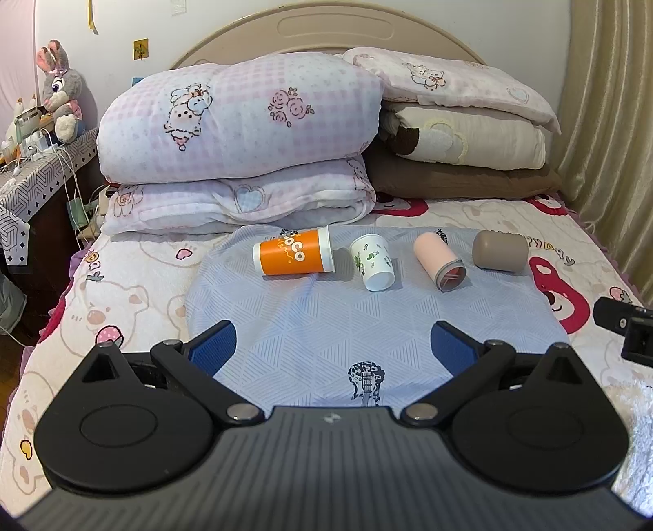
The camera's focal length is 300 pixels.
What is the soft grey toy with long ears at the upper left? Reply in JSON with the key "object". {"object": "plush rabbit"}
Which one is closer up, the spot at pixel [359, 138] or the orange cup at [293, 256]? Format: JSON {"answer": "orange cup at [293, 256]"}
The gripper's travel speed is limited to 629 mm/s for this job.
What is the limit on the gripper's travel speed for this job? The gripper's travel speed is limited to 629 mm/s.
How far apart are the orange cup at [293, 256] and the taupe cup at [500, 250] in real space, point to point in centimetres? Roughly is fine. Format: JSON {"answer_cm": 39}
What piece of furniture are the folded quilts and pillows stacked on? A bed
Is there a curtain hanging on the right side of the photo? Yes, a curtain hangs on the right side.
